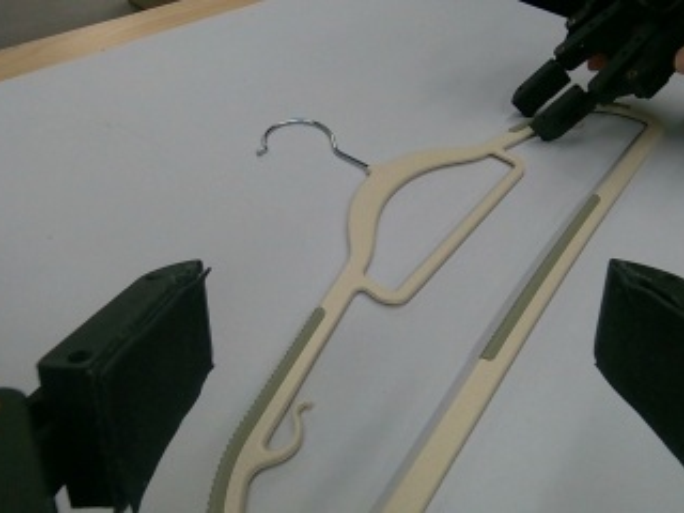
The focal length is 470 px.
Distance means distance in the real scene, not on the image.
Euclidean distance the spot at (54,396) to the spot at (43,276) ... 19.5 cm
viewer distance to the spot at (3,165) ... 27.8 cm
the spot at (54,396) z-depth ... 6.2 cm
